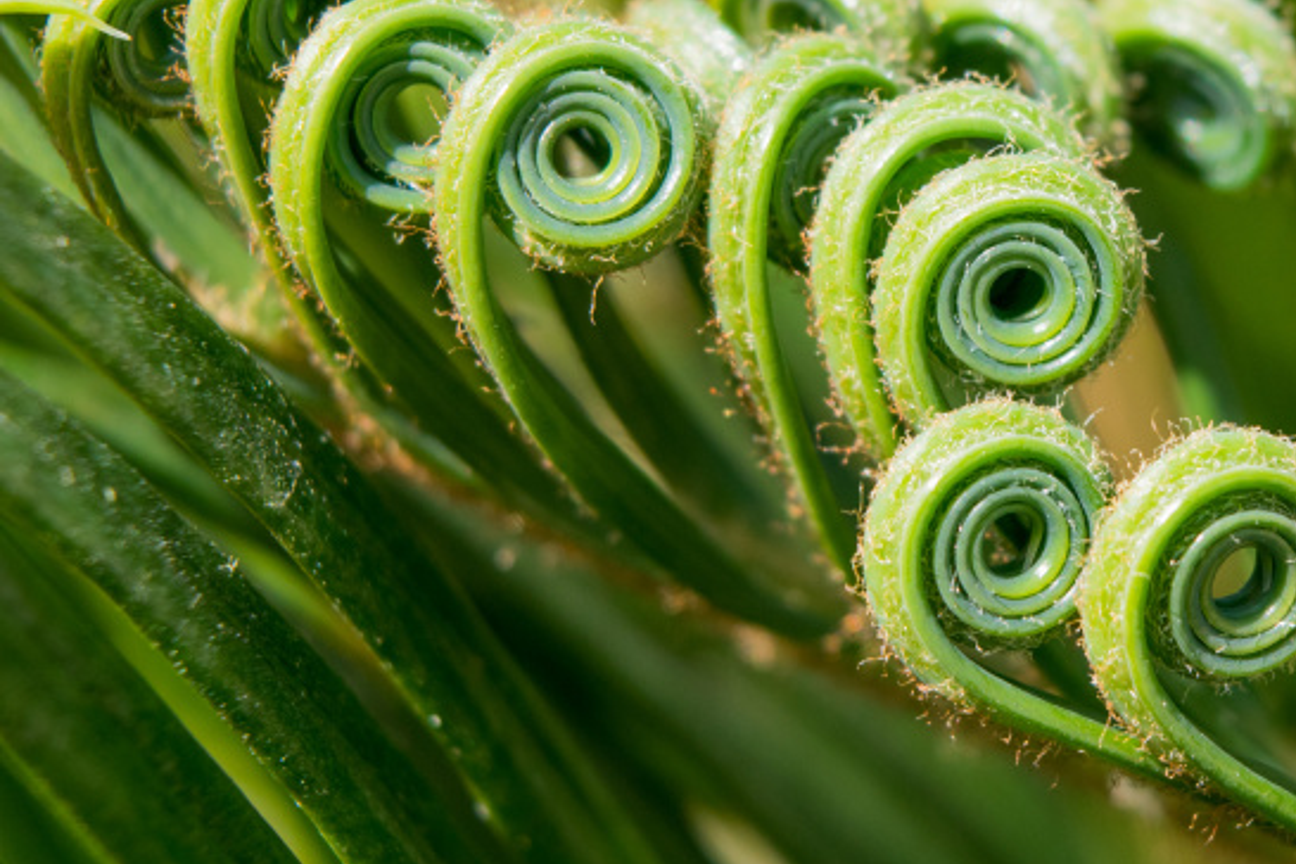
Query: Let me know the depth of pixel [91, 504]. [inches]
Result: Approximately 4.1 in
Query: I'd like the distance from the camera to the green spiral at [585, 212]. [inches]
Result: Approximately 4.4 in
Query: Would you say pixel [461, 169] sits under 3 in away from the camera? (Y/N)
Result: N
